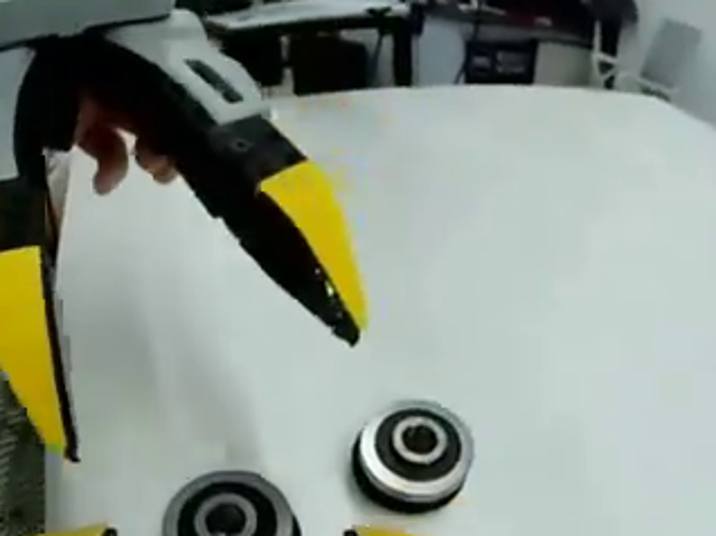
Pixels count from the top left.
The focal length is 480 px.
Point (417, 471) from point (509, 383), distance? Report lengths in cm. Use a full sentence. distance from point (417, 471) to point (509, 383) is roughly 8.0 cm
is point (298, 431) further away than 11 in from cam no
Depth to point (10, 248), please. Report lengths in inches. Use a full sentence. Point (10, 248) has a depth from the camera of 3.3 in.
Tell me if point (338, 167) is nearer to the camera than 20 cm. no
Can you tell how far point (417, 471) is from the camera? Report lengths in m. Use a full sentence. From the lens, point (417, 471) is about 0.150 m away.
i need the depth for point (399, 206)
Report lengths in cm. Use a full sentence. The estimated depth of point (399, 206) from the camera is 34.4 cm.
